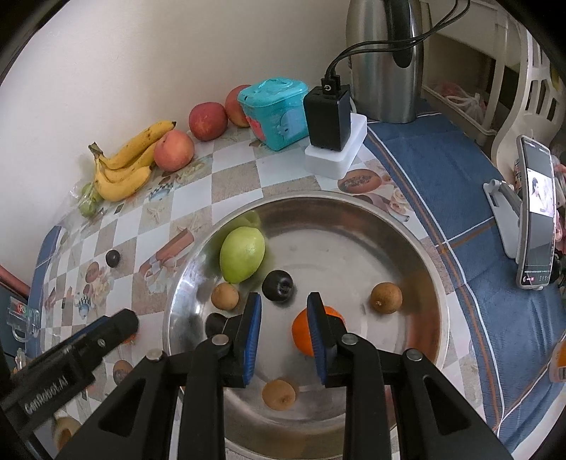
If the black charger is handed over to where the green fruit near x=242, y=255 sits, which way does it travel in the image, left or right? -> left
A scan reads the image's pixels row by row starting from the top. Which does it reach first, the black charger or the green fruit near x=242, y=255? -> the black charger
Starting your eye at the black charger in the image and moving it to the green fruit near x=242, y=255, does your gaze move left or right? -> left
